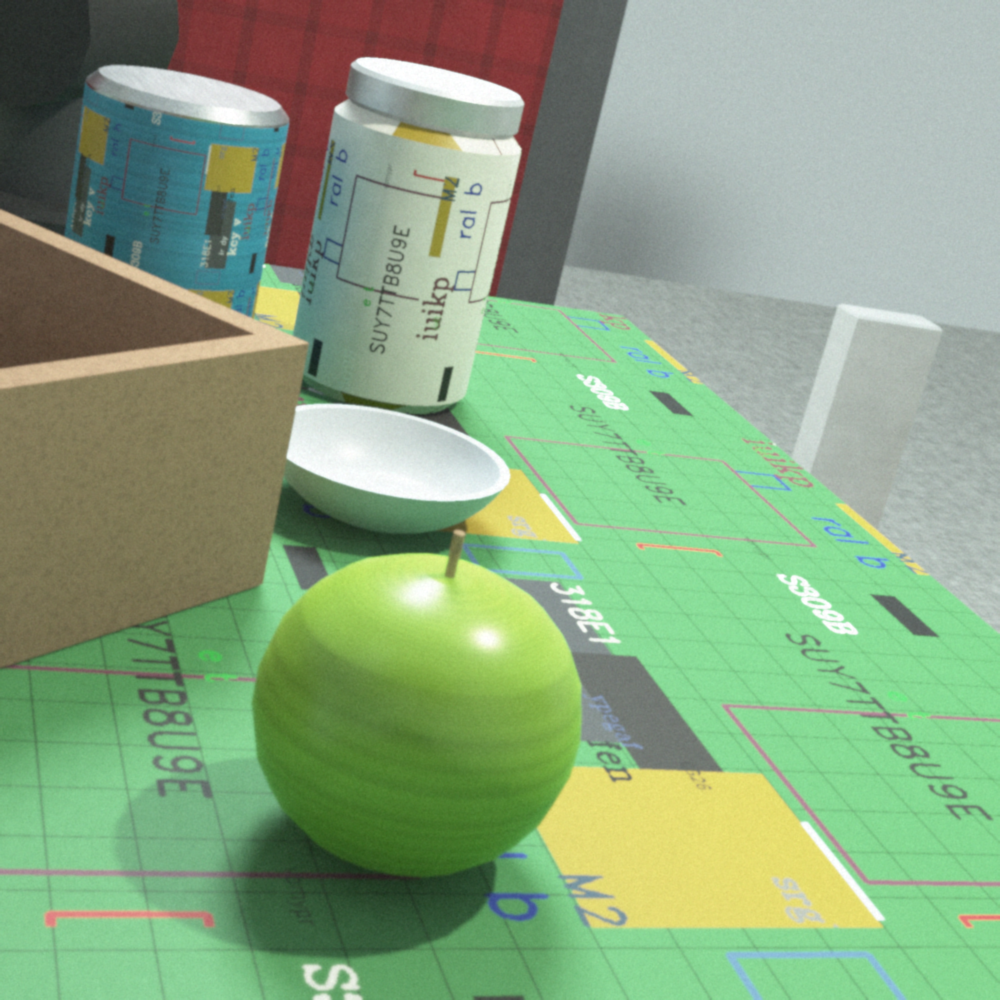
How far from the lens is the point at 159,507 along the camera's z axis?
1.436 ft

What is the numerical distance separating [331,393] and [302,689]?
33.6 centimetres

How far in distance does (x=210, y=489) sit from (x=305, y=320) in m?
0.225

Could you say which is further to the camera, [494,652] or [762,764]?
[762,764]

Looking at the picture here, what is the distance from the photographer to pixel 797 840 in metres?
0.421

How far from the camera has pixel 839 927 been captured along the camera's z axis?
1.273 ft

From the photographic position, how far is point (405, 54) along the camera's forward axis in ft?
3.484

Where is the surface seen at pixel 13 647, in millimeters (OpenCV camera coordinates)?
(-120, 37, 412)

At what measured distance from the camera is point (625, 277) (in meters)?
5.550

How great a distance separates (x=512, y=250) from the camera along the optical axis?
3.045m

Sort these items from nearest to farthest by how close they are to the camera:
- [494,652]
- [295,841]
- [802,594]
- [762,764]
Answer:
1. [494,652]
2. [295,841]
3. [762,764]
4. [802,594]

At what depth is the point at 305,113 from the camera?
1.058 metres

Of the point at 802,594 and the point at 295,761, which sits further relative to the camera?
the point at 802,594

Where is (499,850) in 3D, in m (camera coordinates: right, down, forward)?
(0.000, 0.075, 0.354)

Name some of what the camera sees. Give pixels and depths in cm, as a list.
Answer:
- bowl (389, 466): 59.0 cm

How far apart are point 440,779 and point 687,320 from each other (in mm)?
4901

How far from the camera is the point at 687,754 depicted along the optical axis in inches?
17.78

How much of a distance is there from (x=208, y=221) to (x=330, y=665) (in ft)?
0.969
